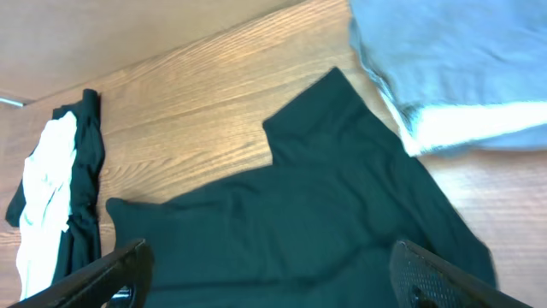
1. Looking at this image, would you say the grey garment seen at (450,52) sits within 20 cm of the gripper's fingertips in a direct line?
Options: No | Yes
No
2. What displacement of the black garment seen at (276,239), in camera-frame left/right, up/down and forward/back, would make it coincide with the grey garment seen at (450,52)?
Options: right: 18.3 cm, then down: 24.1 cm, then back: 14.1 cm | left: 18.3 cm, then down: 24.1 cm, then back: 14.1 cm | left: 18.3 cm, then up: 24.1 cm, then back: 14.1 cm | right: 18.3 cm, then up: 24.1 cm, then back: 14.1 cm
right: 18.3 cm, then up: 24.1 cm, then back: 14.1 cm
